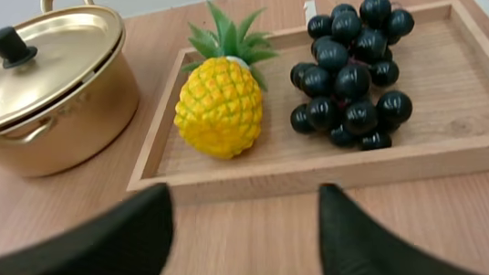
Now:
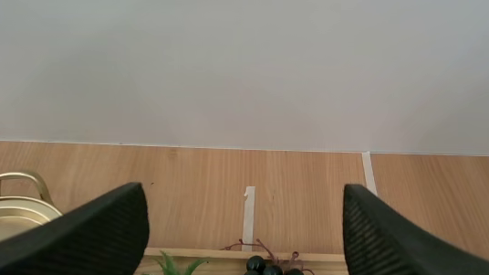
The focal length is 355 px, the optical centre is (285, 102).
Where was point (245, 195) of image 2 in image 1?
[305, 7]
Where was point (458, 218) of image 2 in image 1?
out of view
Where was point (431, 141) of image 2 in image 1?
out of view
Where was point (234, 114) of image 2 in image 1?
out of view
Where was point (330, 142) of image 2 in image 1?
out of view
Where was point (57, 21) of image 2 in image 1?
out of view
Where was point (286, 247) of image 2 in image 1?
hidden
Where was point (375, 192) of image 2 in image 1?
out of view
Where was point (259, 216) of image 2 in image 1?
hidden
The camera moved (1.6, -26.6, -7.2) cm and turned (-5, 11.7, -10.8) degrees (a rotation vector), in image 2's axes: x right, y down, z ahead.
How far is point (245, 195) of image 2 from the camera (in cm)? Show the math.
Match in image 1: (305, 7)
Lens distortion: small
With the camera's turn undone = (305, 7) rotated by (5, -11.7, 10.8) degrees = (253, -29)
Disparity in y = -29 − 195 = -224 px
Pixels from centre = -29 − 102 = -131 px
Depth = (focal length × move down − pixels from centre × move ahead) ÷ disparity = (355 × (-26.6) − (-131) × (-7.2)) ÷ (-224) = (-9443 − 943.2) ÷ (-224) = -10386.2 ÷ (-224) = 46.4 cm
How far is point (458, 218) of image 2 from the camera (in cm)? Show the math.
Match in image 1: out of view, so can't triangulate
Depth by eye ≈ 45.7 cm
